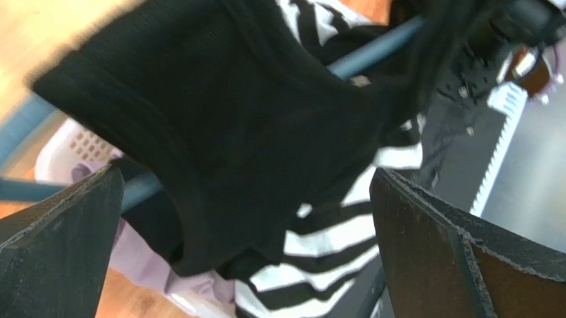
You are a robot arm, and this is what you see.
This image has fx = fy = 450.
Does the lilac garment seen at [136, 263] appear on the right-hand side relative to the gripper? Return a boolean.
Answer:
false
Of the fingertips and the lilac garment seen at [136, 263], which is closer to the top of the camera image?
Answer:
the fingertips
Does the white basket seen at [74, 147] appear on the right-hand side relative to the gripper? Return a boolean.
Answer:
false
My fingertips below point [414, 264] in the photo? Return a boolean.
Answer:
false
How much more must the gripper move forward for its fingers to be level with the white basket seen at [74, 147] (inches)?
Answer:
around 7.0 in
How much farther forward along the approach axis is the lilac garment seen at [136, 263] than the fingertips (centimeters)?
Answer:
around 6.3 cm
